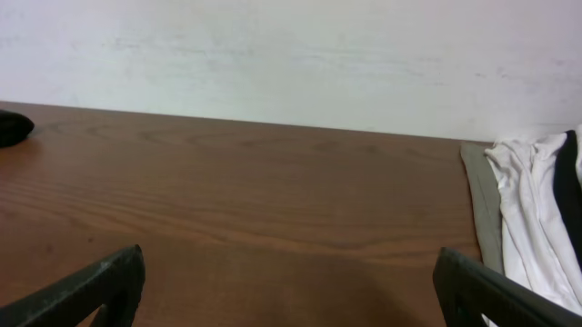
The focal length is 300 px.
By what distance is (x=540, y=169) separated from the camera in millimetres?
434

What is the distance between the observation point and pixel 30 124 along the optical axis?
0.529m

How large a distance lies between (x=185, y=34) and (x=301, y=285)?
0.500 metres

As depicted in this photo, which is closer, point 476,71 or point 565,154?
point 565,154

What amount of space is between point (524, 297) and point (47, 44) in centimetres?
81.8

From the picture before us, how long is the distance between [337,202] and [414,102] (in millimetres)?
296

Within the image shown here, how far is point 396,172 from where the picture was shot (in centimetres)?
47.3

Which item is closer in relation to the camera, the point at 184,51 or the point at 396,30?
the point at 396,30

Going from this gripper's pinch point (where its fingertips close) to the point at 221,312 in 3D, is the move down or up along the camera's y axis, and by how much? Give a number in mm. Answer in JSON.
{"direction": "down", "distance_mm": 98}

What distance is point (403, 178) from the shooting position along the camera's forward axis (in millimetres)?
458

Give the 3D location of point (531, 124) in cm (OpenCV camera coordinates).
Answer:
(46.6, -7.2, 56.0)

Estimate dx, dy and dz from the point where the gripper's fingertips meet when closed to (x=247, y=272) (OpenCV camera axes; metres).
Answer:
(-0.040, 0.076, 0.201)

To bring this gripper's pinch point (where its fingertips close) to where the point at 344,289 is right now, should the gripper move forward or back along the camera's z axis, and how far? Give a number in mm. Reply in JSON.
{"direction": "forward", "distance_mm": 189}

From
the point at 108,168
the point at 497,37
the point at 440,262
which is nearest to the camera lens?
the point at 440,262

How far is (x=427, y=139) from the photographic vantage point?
58.4 cm

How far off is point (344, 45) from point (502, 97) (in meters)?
0.310

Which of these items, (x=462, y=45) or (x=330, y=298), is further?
(x=462, y=45)

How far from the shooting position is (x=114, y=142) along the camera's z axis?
525mm

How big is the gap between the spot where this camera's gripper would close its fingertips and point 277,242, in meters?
0.245

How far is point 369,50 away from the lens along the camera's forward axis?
0.531 meters

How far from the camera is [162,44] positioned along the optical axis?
575 mm

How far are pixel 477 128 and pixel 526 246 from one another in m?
0.321

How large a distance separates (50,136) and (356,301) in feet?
1.928

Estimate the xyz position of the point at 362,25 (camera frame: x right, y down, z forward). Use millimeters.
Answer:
(130, -239, 513)

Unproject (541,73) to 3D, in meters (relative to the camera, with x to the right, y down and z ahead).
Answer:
(0.445, -0.157, 0.513)

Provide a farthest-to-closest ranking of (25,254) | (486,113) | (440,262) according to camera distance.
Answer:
(486,113), (25,254), (440,262)

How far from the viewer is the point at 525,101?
0.540 m
